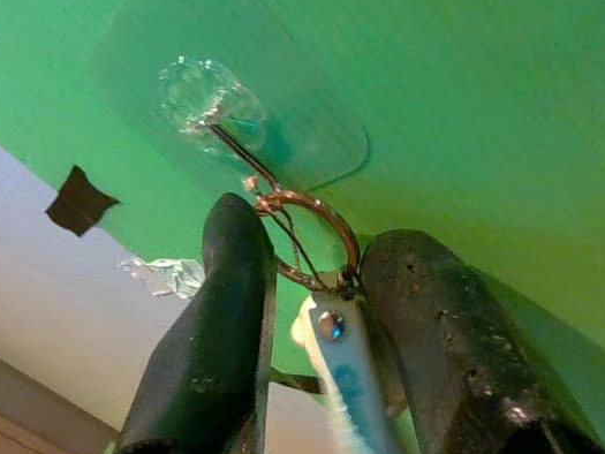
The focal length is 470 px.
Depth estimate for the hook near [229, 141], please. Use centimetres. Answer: 11.3
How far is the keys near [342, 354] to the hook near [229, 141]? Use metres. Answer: 0.057
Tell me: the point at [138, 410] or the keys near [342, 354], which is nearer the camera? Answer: point at [138, 410]
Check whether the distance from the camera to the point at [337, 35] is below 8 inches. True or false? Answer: True
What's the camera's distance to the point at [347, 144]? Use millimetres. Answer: 101
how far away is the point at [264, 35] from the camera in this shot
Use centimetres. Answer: 9.1
